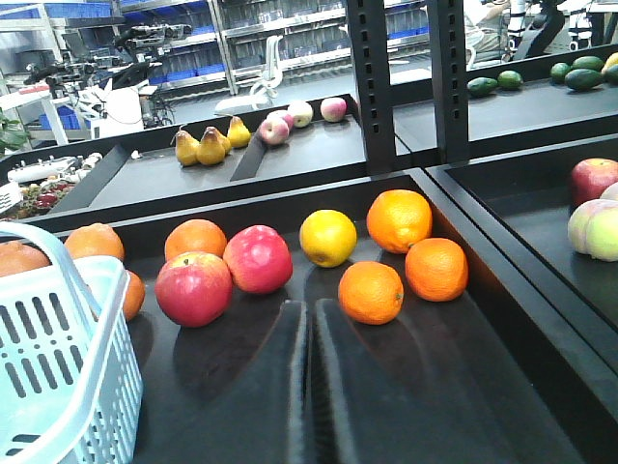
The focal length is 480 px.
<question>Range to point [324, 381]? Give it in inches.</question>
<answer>3.5 inches</answer>
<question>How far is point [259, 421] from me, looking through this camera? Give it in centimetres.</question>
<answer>6.7 centimetres</answer>
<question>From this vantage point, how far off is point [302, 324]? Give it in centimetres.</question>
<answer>10.1 centimetres</answer>
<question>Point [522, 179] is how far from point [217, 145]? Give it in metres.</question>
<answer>0.796 metres</answer>
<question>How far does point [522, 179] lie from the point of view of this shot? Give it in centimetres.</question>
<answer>81.5 centimetres</answer>
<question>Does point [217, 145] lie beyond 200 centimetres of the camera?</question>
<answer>nope</answer>
